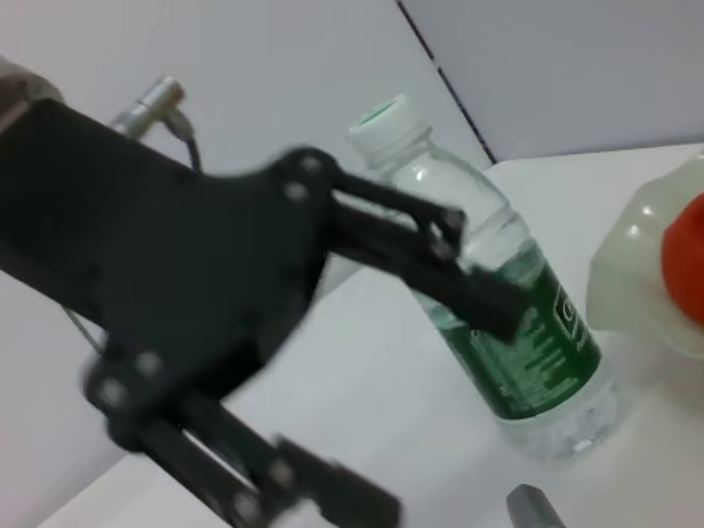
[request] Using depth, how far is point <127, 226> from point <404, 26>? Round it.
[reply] About 25 in
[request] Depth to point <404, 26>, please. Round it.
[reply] About 34 in
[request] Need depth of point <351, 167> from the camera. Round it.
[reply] About 34 in
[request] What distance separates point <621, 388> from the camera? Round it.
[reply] About 17 in
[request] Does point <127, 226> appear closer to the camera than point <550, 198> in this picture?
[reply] Yes
